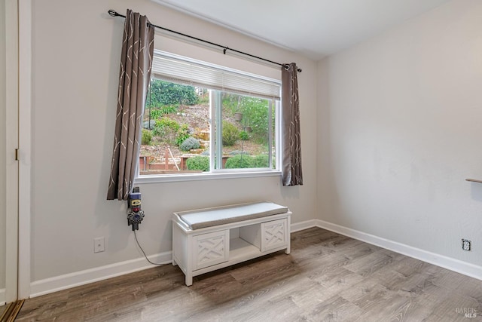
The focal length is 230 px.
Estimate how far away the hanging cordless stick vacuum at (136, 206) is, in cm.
196.0
